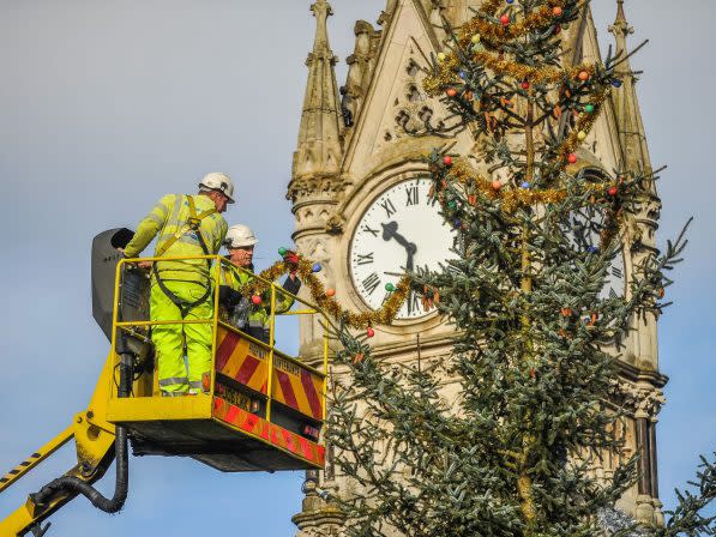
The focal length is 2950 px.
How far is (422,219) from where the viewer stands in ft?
126

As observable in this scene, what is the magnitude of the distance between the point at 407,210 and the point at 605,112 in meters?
3.54

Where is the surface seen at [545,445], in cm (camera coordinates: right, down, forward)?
(171, 162, 2699)

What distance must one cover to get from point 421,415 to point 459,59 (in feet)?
12.0

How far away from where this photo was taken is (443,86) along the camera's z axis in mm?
28518

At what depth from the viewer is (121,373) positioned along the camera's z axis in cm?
2544

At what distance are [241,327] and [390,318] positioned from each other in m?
3.65

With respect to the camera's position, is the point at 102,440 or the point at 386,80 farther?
the point at 386,80

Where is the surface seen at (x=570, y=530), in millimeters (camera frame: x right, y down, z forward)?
(1910, 2358, 26517)

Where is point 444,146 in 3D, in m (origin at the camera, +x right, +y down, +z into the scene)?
(1.13, -1.59, 38.63)

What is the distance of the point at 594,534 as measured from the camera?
2639cm

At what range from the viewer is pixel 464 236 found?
27.8 m

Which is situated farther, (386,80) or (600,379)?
(386,80)

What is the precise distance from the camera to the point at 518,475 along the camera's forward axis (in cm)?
2710

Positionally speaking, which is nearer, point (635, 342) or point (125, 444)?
point (125, 444)

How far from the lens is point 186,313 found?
25.5 m

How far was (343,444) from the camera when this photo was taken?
2670 cm

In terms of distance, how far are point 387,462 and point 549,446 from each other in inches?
423

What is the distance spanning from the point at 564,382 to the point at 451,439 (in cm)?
115

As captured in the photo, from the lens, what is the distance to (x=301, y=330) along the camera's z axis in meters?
39.8

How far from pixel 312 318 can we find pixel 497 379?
12.6 meters
